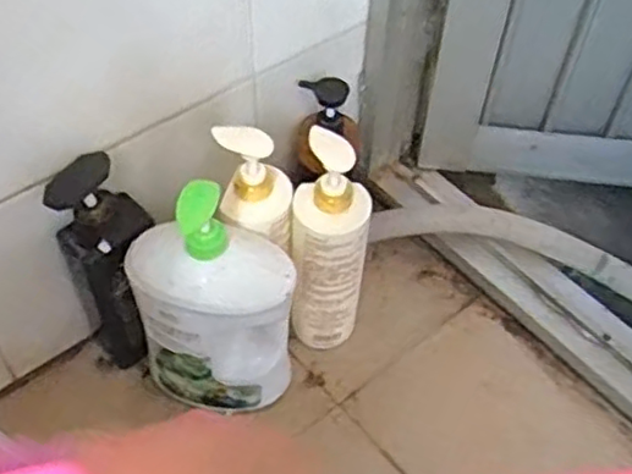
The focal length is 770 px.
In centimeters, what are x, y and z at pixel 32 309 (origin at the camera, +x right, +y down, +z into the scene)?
(-28.0, 7.2, 76.6)

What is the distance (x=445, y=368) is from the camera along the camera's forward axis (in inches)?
34.42

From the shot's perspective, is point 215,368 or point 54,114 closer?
point 54,114

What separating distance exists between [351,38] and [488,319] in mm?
364

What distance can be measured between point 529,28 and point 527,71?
0.059 metres

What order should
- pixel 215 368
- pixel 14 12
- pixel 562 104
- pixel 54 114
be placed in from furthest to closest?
pixel 562 104 → pixel 215 368 → pixel 54 114 → pixel 14 12

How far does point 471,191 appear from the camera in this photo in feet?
3.451

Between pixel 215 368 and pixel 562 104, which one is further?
pixel 562 104

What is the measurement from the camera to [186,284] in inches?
26.18

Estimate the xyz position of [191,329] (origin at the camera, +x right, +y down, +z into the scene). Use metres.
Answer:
(-0.113, 0.084, 0.699)

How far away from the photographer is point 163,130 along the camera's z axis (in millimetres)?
743

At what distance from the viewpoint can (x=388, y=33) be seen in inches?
33.43

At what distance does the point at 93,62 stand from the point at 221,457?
0.460 m

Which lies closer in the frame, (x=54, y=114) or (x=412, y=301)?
(x=54, y=114)

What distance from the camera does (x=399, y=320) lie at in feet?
3.030

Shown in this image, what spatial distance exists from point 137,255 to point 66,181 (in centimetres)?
9.1

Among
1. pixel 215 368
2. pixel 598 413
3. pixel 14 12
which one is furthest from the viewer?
pixel 598 413

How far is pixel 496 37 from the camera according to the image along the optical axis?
33.92 inches

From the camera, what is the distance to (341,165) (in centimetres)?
68.3

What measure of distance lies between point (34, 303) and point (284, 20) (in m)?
0.371

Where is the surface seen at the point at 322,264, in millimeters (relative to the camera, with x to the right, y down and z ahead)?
(6, 27, 747)

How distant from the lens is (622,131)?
956mm

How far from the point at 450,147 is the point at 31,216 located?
0.536 metres
